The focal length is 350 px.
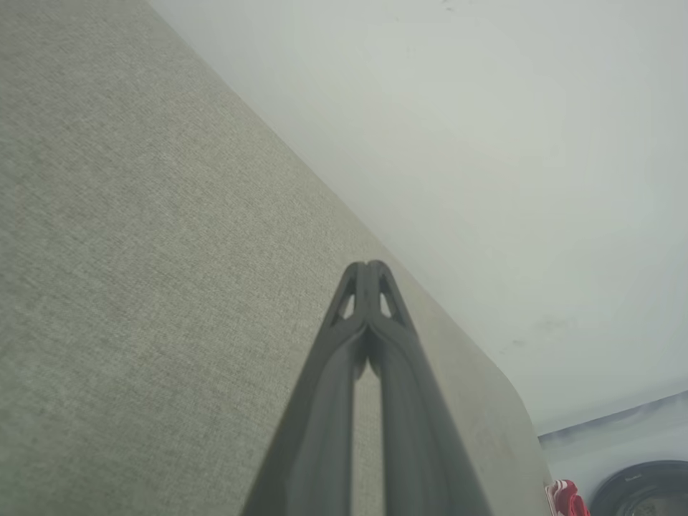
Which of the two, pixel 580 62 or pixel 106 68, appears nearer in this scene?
pixel 106 68

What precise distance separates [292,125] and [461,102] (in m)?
0.285

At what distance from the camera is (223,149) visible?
0.990ft

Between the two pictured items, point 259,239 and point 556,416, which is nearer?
point 259,239

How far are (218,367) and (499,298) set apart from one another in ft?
2.360

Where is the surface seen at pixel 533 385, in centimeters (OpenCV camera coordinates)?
(54.6, 36.8, 96.5)

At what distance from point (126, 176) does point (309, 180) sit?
8.36 inches

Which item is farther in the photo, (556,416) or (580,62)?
(556,416)

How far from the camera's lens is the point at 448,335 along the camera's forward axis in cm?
49.0

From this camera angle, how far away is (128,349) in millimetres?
174

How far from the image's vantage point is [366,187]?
65.3 cm

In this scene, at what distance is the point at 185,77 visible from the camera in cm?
31.9

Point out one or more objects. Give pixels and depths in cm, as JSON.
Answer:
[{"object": "garment", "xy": [565, 497], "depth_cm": 49.4}]

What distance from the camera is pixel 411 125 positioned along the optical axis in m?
0.577

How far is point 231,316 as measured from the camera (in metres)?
0.224

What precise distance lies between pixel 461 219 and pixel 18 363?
2.132 feet

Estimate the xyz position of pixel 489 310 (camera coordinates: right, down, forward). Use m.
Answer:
(0.347, 0.125, 0.809)

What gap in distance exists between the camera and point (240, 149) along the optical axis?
1.062 feet
